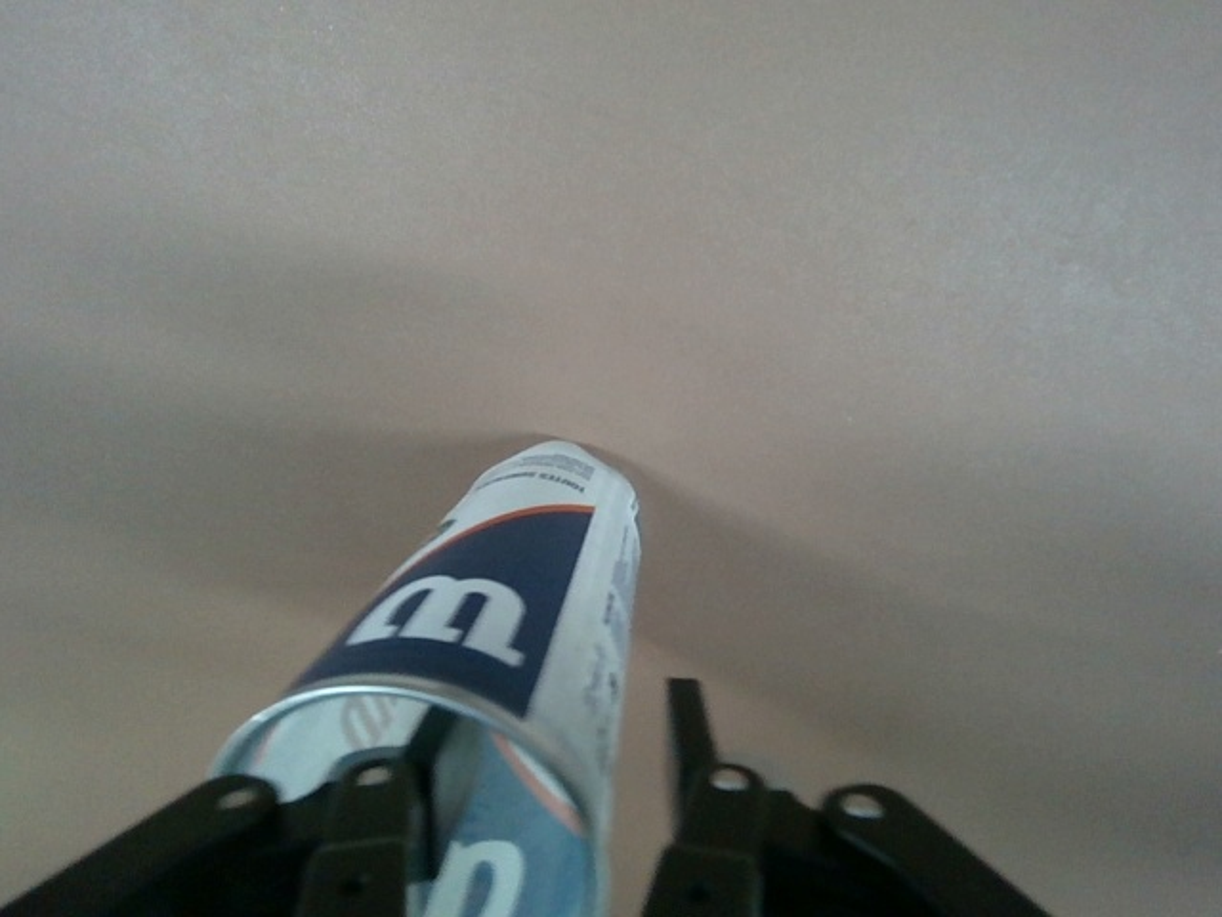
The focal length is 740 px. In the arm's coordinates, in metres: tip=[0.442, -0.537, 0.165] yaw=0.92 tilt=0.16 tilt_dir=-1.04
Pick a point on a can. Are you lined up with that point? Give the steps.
Can: pixel (499, 625)
Going straight down, the gripper lands at: (570, 746)
Gap right in the image ≈ -0.014 m
Gap up in the image ≈ 0.031 m
Image right, in the arm's axes = (cos(yaw), sin(yaw)) = (cos(0.92), sin(0.92)) = (0.606, 0.796)
Image up, in the arm's axes = (-sin(yaw), cos(yaw)) = (-0.796, 0.606)
Move = gap right × image right + gap up × image up = -0.014 × (0.606, 0.796) + 0.031 × (-0.796, 0.606) = (-0.033, 0.008) m
New position = tip + move = (0.442, -0.537) + (-0.033, 0.008) = (0.409, -0.529) m
Distance to move = √((-0.033)² + 0.008²) = 0.034 m
Lined up (within 0.02 m)? 0.034 ≥ 0.02, so no
